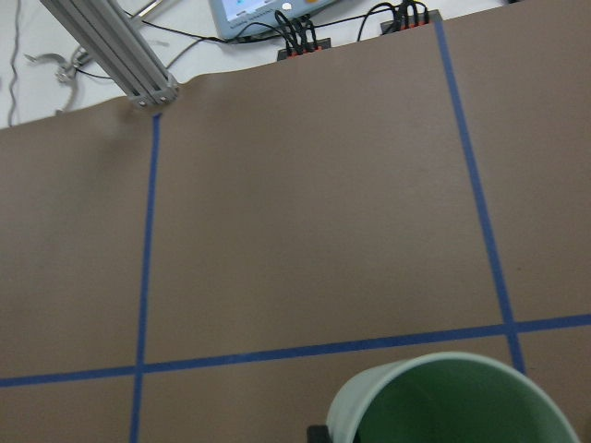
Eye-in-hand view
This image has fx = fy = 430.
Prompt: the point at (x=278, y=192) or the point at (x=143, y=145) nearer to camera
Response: the point at (x=278, y=192)

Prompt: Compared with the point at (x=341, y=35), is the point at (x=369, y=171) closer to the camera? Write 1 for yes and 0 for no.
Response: 1

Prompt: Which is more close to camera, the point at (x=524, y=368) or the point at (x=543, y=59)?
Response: the point at (x=524, y=368)

